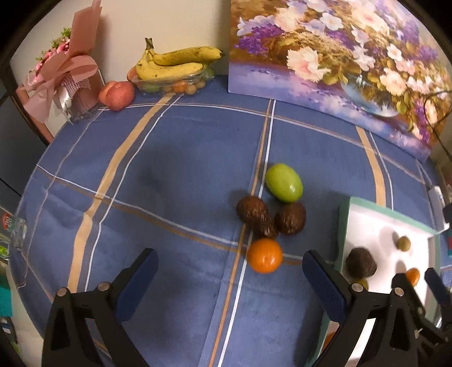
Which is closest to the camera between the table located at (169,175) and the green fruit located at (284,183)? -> green fruit
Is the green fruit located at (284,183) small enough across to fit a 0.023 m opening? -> nope
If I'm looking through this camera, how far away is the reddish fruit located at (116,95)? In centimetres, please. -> 27.9
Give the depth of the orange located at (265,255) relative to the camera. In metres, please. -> 0.153
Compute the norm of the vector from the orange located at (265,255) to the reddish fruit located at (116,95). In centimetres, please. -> 42.2
